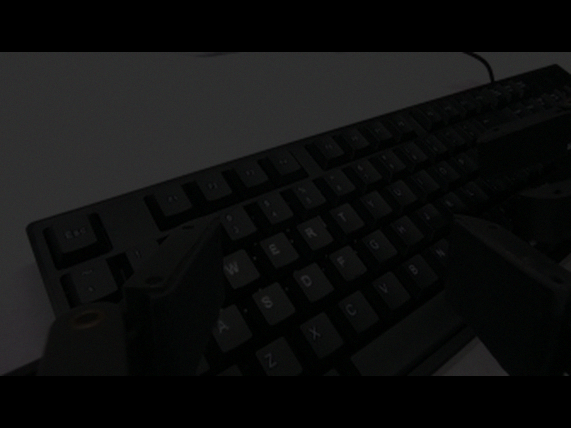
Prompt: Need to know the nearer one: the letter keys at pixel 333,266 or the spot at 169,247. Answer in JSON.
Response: {"result": "spot at 169,247"}

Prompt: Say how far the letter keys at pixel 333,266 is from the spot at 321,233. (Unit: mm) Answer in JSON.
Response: {"result_mm": 16}

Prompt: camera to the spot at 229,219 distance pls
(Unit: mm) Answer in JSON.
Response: {"result_mm": 157}

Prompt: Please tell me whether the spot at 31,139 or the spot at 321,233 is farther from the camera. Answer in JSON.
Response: {"result": "spot at 31,139"}

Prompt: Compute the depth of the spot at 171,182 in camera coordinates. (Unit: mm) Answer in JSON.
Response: {"result_mm": 167}

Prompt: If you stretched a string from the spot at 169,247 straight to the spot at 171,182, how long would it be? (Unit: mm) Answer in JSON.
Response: {"result_mm": 91}

